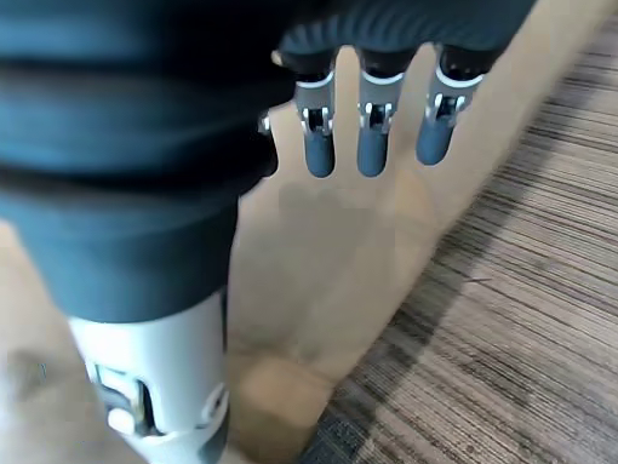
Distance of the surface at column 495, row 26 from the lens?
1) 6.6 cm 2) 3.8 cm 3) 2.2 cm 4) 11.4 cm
1

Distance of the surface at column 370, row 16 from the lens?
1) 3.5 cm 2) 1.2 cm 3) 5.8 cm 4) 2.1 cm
3

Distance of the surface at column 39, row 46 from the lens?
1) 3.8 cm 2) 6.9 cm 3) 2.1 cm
1

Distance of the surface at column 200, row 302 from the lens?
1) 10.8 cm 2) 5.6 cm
2

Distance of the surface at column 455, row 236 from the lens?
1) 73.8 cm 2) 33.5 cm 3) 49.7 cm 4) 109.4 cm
3

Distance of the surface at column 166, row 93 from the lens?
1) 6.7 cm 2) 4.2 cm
2

